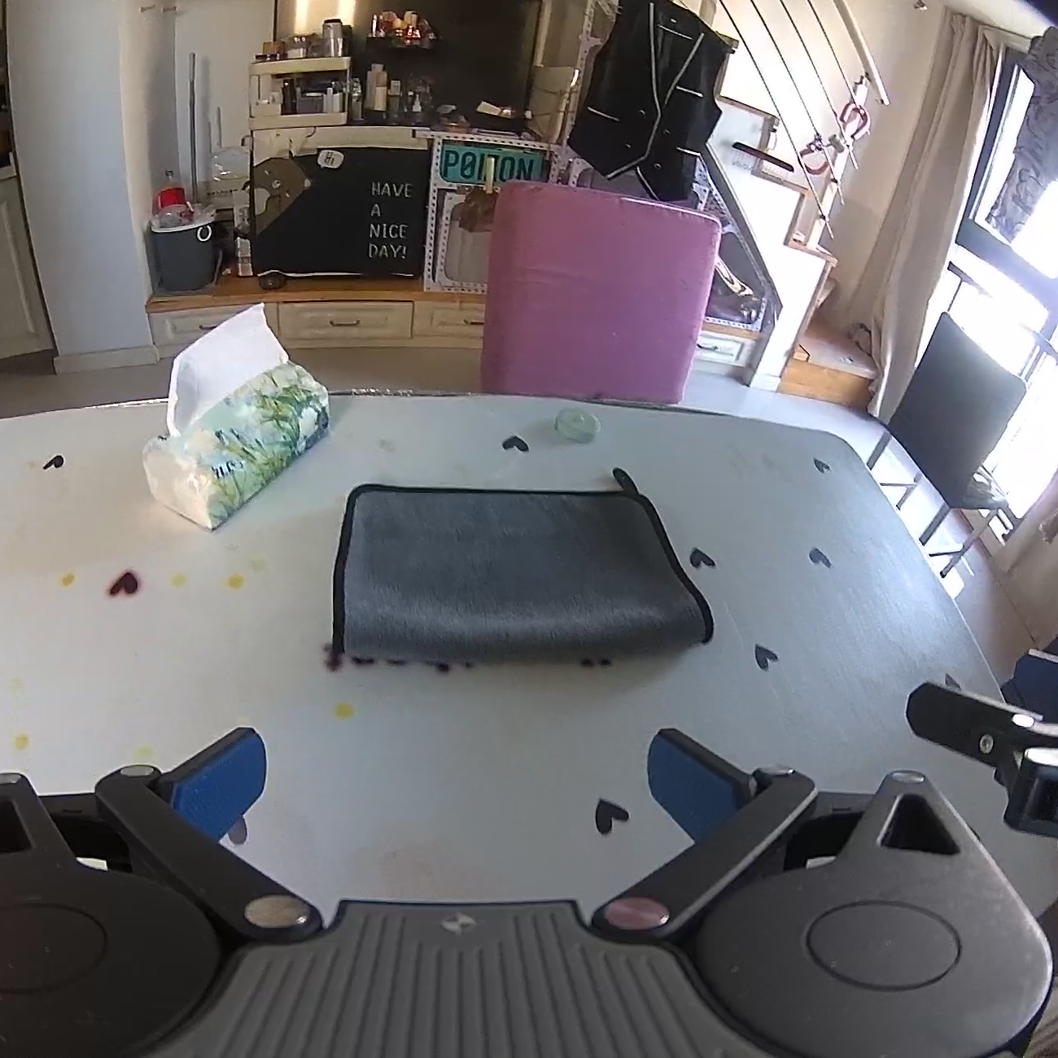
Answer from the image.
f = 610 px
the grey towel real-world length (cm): 29.2
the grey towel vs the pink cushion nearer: grey towel
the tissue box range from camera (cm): 46.1
